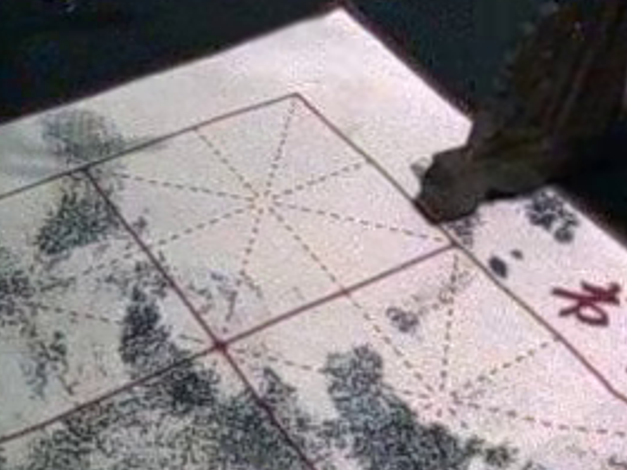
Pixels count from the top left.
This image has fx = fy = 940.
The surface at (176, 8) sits 0.430 m from the camera.
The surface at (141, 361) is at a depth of 0.286 m.
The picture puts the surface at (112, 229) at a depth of 0.328 m.
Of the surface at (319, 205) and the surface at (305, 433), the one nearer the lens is the surface at (305, 433).
